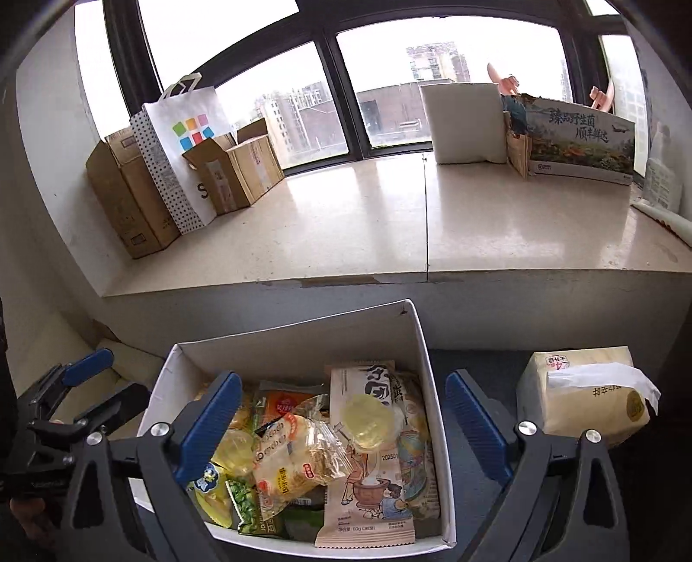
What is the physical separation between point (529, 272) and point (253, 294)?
32.7 centimetres

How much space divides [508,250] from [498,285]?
1.78 inches

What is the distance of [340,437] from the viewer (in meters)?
0.197

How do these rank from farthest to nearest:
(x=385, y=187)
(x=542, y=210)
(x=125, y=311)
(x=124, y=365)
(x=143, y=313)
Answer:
(x=124, y=365) > (x=125, y=311) > (x=143, y=313) > (x=385, y=187) > (x=542, y=210)

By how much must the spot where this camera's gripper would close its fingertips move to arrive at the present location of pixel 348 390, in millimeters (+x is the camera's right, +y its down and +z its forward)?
(6, 47, 107)

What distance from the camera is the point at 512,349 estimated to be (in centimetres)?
28.4

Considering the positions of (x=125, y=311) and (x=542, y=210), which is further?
(x=125, y=311)

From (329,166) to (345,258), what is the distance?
532 millimetres

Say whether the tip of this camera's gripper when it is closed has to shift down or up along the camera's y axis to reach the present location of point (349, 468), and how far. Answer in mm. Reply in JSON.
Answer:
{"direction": "down", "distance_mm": 90}

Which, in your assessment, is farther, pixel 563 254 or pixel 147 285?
pixel 147 285

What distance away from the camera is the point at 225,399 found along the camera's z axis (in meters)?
0.096

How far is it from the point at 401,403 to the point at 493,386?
0.126 m

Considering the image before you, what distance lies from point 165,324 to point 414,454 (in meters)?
0.558

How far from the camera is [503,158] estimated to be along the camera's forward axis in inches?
16.66

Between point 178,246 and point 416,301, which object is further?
point 178,246

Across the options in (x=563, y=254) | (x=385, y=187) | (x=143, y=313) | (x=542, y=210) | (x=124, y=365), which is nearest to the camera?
(x=563, y=254)

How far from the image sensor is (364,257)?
297 mm

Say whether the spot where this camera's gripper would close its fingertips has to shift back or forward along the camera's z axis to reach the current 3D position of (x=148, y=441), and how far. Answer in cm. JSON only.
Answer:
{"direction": "back", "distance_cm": 7.1}

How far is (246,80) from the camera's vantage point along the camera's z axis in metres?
0.589

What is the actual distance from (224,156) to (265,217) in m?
0.225

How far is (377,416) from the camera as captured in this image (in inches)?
8.25

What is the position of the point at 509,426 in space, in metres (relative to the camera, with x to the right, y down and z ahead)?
(0.055, 0.042, 0.067)

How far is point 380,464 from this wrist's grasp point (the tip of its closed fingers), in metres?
0.105

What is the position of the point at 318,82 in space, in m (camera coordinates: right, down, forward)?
(-0.066, -0.625, 0.576)

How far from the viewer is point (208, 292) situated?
37.0cm

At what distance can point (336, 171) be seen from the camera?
2.105 feet

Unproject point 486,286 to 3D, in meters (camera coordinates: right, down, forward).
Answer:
(0.145, -0.013, 0.236)
